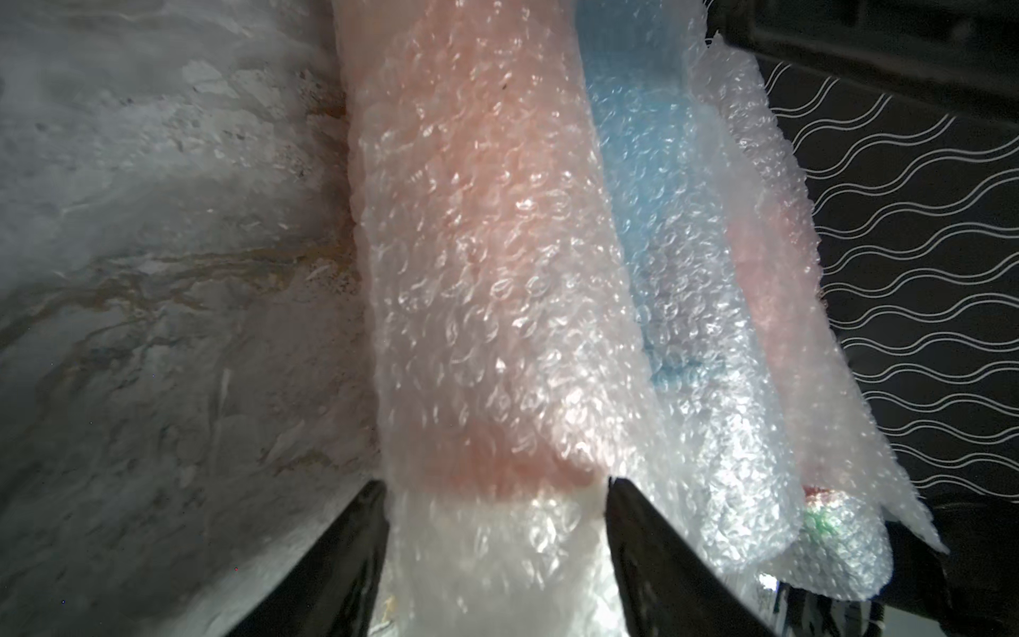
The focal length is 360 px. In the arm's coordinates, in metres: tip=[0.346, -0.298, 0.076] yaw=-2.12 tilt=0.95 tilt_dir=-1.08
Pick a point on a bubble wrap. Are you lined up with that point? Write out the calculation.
Bubble wrap: at (666, 173)
Where the gripper would land, going straight down: (504, 507)
Gap right in the picture ≈ 0.071 m
Gap up in the picture ≈ 0.116 m
Picture right, in the arm's axes = (cos(yaw), sin(yaw)) = (cos(-2.12), sin(-2.12)) = (-0.522, -0.853)
Picture up, in the arm's axes = (-sin(yaw), cos(yaw)) = (0.853, -0.522)
Move = gap right × picture right + gap up × picture up = 0.071 × (-0.522, -0.853) + 0.116 × (0.853, -0.522) = (0.062, -0.121) m
Target = tip + move = (0.346, -0.298) + (0.062, -0.121) = (0.408, -0.419) m
Distance to move = √(0.062² + (-0.121)²) = 0.136 m
Lined up (within 0.02 m)? 0.136 ≥ 0.02, so no
